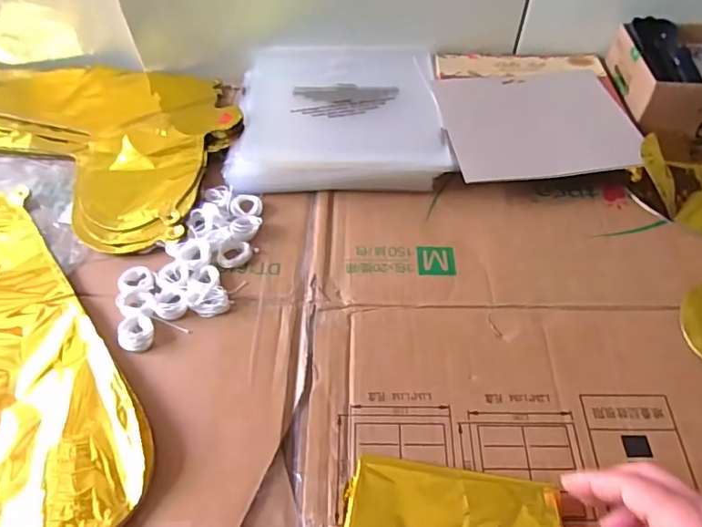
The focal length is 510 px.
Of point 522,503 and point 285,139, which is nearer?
point 522,503

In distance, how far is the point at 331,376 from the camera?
1.296 feet

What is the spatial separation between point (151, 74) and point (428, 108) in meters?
0.37

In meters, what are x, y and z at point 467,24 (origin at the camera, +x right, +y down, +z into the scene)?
(0.152, -0.312, 0.661)

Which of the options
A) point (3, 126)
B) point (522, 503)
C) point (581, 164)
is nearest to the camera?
point (522, 503)

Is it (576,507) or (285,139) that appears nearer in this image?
(576,507)

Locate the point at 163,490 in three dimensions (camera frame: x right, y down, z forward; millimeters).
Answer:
(-128, 155, 351)

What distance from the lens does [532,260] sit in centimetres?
46.0

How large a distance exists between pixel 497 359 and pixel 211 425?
0.22 m

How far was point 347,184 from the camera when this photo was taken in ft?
1.70

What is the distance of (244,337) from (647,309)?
337 mm

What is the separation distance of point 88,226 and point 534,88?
490 millimetres

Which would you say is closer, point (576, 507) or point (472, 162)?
point (576, 507)

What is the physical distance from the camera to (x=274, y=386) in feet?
1.29

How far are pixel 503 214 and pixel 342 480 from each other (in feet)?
0.95

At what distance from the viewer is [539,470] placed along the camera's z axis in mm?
351

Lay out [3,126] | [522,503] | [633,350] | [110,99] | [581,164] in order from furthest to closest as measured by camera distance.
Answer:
1. [110,99]
2. [3,126]
3. [581,164]
4. [633,350]
5. [522,503]

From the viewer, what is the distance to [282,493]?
0.35 meters

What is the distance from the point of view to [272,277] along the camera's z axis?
0.46 meters

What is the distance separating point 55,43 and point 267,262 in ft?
1.87

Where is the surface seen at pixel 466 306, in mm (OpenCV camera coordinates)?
(98, 36, 427)

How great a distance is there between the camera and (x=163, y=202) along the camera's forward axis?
49.3cm

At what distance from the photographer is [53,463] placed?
1.165ft
